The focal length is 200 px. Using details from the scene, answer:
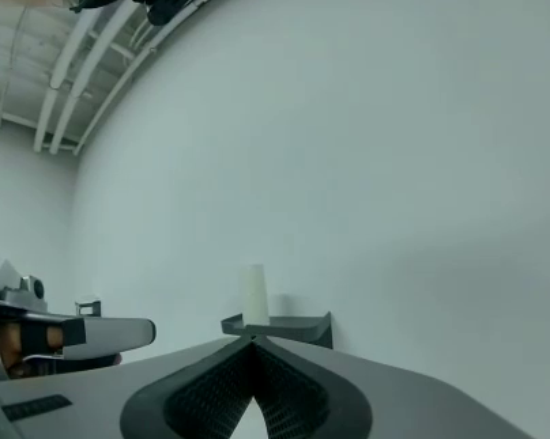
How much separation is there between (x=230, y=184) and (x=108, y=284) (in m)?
0.80

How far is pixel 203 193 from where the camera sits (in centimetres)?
50.3

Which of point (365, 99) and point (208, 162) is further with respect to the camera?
point (208, 162)

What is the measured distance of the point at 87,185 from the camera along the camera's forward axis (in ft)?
3.75

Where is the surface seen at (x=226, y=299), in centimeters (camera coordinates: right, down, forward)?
(-10.4, 17.4, 41.6)

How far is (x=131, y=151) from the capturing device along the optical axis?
0.80m

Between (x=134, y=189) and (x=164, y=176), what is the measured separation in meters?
0.23

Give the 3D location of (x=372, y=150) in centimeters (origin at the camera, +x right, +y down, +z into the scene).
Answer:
(16.5, -11.8, 32.7)

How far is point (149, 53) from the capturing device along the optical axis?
97.1cm

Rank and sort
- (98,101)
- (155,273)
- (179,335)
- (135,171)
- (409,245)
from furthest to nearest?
(98,101) → (135,171) → (155,273) → (179,335) → (409,245)

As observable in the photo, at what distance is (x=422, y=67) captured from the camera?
29.8cm

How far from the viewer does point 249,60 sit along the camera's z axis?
52.3 cm

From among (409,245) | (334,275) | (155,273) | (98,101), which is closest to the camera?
(409,245)

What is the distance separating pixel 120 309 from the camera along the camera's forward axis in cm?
65.0

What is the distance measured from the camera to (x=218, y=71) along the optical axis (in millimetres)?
587

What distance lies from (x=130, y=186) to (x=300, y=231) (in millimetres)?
765

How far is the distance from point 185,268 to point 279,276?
0.881 ft

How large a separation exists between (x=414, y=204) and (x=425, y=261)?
0.09 meters

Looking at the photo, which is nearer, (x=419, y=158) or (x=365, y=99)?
(x=419, y=158)

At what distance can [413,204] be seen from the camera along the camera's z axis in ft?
0.93

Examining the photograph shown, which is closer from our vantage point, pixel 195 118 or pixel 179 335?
pixel 179 335

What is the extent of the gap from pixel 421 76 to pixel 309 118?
0.758ft

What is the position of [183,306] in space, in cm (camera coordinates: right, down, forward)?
(-23.8, 22.6, 47.5)
